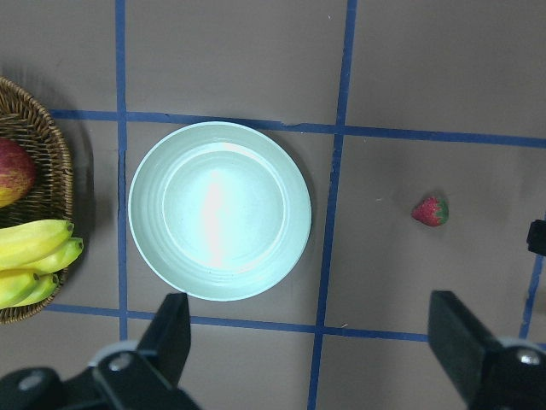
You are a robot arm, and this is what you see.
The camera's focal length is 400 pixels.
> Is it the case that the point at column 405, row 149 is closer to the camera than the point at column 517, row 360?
no
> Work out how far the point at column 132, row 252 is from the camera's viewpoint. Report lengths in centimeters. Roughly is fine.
47 cm
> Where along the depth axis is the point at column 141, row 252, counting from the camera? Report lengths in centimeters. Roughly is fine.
44 cm
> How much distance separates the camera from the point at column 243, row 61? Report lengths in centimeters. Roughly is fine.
42 cm
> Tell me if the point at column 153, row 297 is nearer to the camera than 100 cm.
yes
